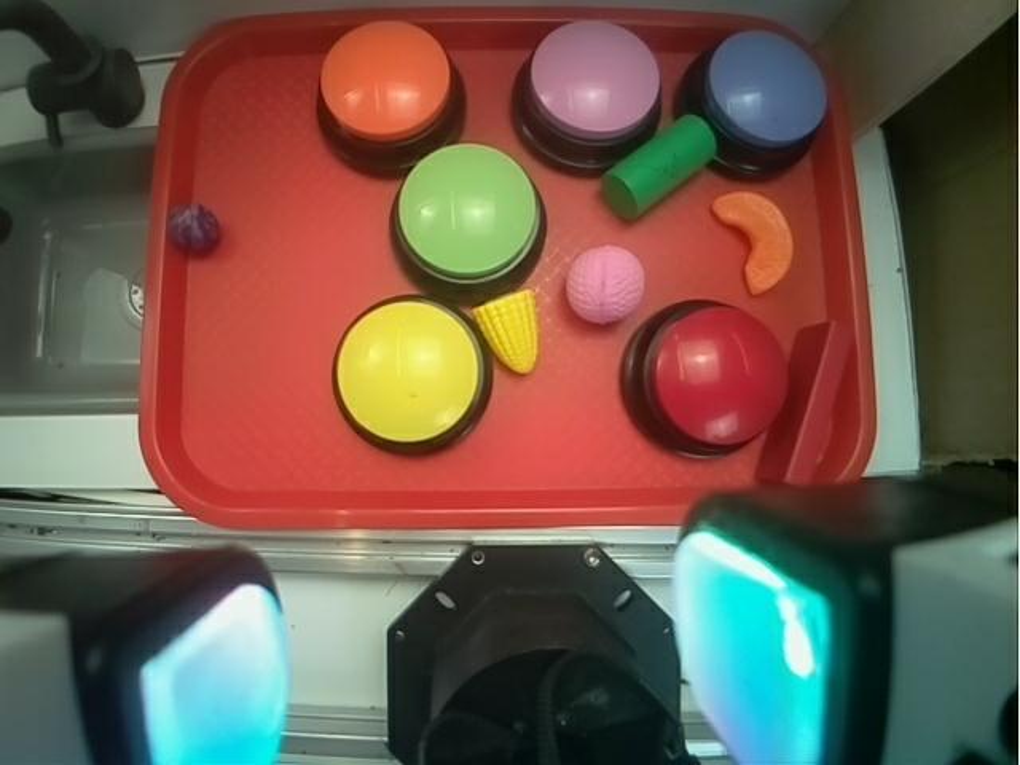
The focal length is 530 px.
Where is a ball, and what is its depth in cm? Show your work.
Pixel: (192, 227)
Opposite edges: (168, 229), (220, 229)
Span in the image = 220 − 168 = 52 px
Real span ≈ 2.7 cm
Depth = focal length × real span / span in the image = 530 × 2.7 / 52 = 27.5 cm
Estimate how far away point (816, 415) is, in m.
0.275
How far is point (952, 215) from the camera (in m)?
0.282
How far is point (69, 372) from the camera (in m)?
0.347
